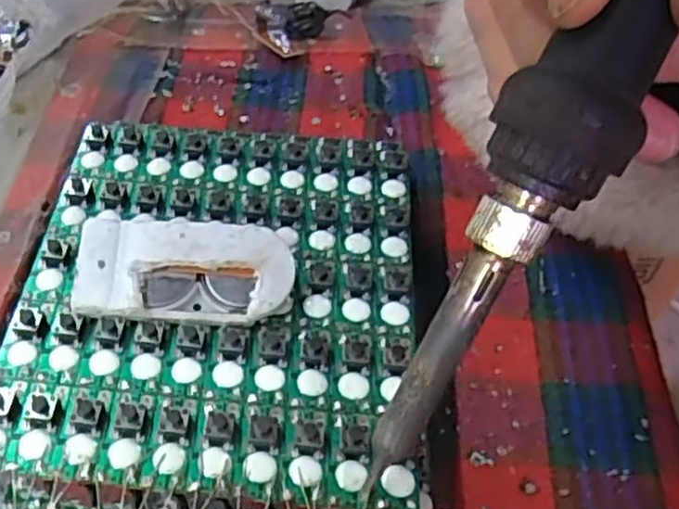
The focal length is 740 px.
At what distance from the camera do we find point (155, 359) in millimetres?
165

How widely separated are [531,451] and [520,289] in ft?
0.178

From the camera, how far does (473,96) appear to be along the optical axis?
0.760 feet

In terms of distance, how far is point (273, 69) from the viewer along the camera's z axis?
0.293 meters

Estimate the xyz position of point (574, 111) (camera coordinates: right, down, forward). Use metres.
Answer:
(0.036, -0.022, 0.118)

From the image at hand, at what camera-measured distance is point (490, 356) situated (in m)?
0.210

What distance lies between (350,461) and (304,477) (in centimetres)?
1.0

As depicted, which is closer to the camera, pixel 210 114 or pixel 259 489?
pixel 259 489

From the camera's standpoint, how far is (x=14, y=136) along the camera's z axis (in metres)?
0.260

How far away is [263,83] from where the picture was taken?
288 mm

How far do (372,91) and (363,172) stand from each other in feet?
0.287

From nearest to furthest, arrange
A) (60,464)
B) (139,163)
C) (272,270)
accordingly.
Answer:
(60,464)
(272,270)
(139,163)

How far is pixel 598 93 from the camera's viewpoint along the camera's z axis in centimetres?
11.8

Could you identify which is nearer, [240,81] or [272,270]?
[272,270]

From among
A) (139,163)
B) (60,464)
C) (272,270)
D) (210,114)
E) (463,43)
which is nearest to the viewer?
(60,464)

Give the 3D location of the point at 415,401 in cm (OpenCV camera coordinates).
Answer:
(1.4, 2.7, 13.6)

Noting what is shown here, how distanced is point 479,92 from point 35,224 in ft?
0.468

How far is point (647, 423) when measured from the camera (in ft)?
0.650

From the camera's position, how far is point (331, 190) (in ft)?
0.682

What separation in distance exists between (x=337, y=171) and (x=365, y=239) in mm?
26

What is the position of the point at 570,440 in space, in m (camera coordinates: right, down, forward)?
(0.059, 0.048, 0.193)

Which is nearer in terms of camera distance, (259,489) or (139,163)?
(259,489)

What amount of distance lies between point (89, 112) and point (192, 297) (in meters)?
0.124
